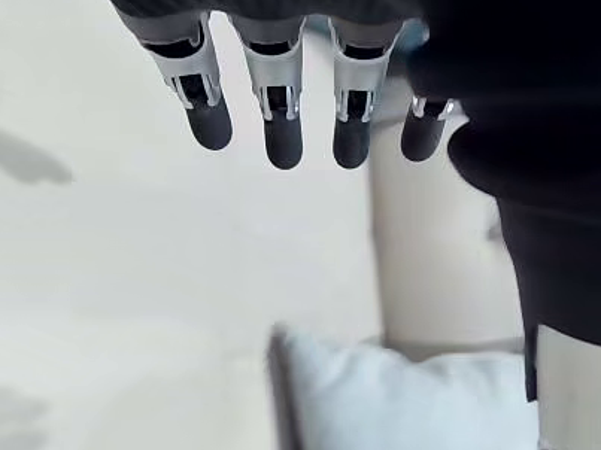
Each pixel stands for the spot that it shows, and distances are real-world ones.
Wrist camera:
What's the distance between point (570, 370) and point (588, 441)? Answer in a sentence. The distance from point (570, 370) to point (588, 441) is 1.9 centimetres.
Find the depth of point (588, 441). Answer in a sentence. Relative to the camera, point (588, 441) sits at a depth of 8.1 centimetres.
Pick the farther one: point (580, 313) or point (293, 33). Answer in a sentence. In this photo, of point (580, 313) and point (293, 33), the more distant one is point (293, 33).
